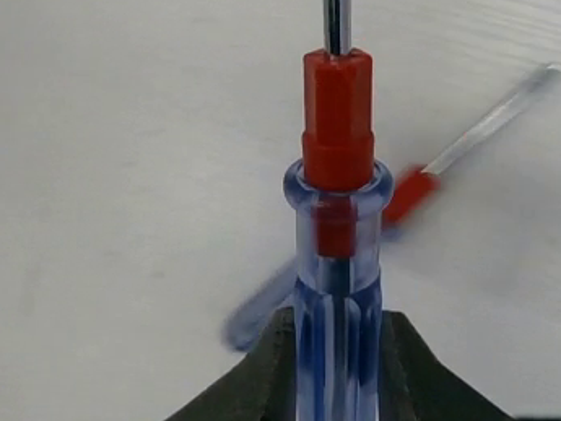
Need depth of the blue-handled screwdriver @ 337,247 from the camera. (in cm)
12.2 cm.
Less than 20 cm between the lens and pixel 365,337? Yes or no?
Yes.
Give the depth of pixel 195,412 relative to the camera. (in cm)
8.9 cm.
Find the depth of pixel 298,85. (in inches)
9.6 in.
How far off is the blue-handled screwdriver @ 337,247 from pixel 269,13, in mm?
145 mm.
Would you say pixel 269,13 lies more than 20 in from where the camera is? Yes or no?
No.
